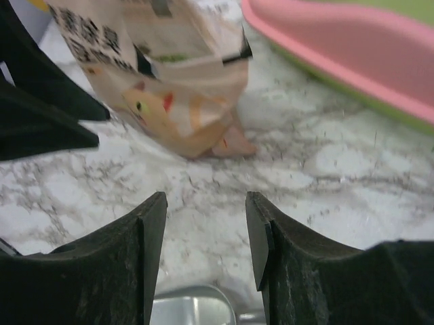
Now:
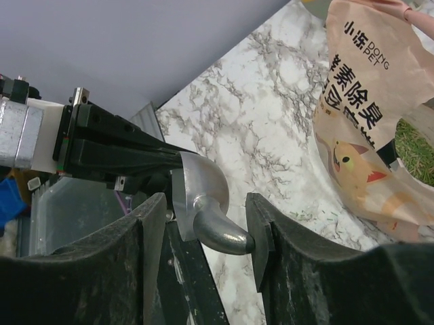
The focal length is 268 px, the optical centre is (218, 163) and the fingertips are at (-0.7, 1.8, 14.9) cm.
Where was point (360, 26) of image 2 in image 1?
out of view
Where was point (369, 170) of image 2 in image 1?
[160, 100]
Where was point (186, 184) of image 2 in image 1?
out of view
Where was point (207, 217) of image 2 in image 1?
out of view
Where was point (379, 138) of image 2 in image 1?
[130, 57]
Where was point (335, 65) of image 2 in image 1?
[56, 17]
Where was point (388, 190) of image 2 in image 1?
[184, 105]
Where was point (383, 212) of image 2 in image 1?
[194, 129]
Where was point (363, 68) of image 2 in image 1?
[73, 1]
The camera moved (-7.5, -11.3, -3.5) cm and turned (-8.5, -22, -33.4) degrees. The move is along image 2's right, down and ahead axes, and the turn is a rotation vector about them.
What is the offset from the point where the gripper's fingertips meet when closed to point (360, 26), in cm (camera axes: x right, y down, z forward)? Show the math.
Match in image 1: out of view, so can't triangulate
Depth by eye ≈ 25.7 cm
Right of the camera ≈ 13.9 cm
Down from the camera ≈ -13.4 cm
Offset = (right, down, depth) - fingertips = (13.9, -13.4, 25.7) - (-0.7, 1.8, 14.9) = (14.6, -15.2, 10.8) cm
Between the fingers? no
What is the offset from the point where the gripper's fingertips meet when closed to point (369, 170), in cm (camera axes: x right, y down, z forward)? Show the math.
Match in image 1: (160, 100)
Lens distortion: small
Without the rotation = (160, 100) rotated by (8.5, 22, 33.4) degrees = (318, 64)
Disparity in y = 64 - 170 = -106 px
Pixels from centre = 64 - 163 = -99 px
Depth = (focal length · move down - pixels from centre · move ahead) / disparity = (268 · (-11.3) - (-99) · (-3.5)) / (-106) = (-3028.4 - 346.5) / (-106) = -3374.9 / (-106) = 31.8 cm
Right of the camera ≈ 18.1 cm
Down from the camera ≈ 0.8 cm
Offset = (right, down, depth) - fingertips = (18.1, 0.8, 31.8) - (-0.7, 1.8, 14.9) = (18.8, -1.0, 16.9) cm
Between the fingers? no
